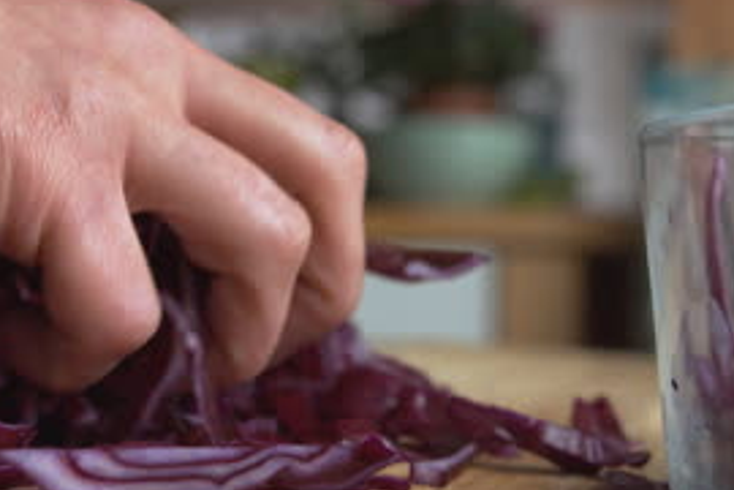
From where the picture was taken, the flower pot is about 156.4 cm away.
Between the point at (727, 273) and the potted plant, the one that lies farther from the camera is the potted plant.
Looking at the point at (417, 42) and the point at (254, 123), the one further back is the point at (417, 42).
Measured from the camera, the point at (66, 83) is 78.8 cm away.
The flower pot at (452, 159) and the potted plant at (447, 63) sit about 7.3 cm from each other.
